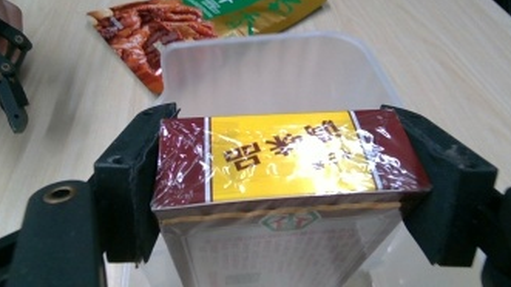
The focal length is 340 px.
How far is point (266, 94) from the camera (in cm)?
24.2
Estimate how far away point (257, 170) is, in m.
0.072
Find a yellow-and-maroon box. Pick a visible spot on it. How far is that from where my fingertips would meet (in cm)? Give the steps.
Where the fingertips would meet: pixel (270, 121), depth ≈ 11.2 cm
Yellow-and-maroon box: pixel (287, 189), depth ≈ 7.0 cm
Forward = object depth − fingertip depth = 7.0 − 11.2 = -4.2 cm
Right of the fingertips ≈ 0.0 cm
Down from the fingertips ≈ 1.2 cm
Straight-line distance = √(forward² + right² + down²) = √((-4.2)² + 0.0² + 1.2²) = 4.4 cm
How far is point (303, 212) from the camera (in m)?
0.074
